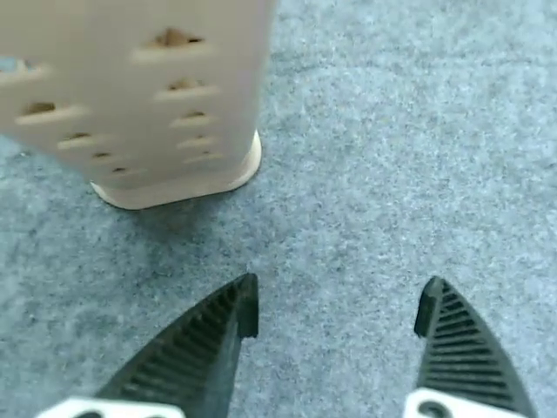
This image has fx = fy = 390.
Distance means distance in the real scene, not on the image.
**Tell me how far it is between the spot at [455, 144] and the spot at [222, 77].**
Going straight from the spot at [455, 144] to the spot at [222, 77] covers 13.9 cm.

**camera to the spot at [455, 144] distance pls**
The range from the camera to the spot at [455, 144] is 18.8 cm.

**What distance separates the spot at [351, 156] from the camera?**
The spot at [351, 156] lies at roughly 18.1 cm from the camera.

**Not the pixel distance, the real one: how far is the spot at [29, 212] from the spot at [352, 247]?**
The estimated distance from the spot at [352, 247] to the spot at [29, 212] is 13.6 cm.

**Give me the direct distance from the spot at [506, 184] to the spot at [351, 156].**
The estimated distance from the spot at [351, 156] to the spot at [506, 184] is 7.7 cm.

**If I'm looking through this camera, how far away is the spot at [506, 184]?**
The spot at [506, 184] sits 18.9 cm from the camera.

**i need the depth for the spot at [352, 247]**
The estimated depth of the spot at [352, 247] from the camera is 17.5 cm.

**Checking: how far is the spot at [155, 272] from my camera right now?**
Looking through the camera, the spot at [155, 272] is about 16.4 cm away.

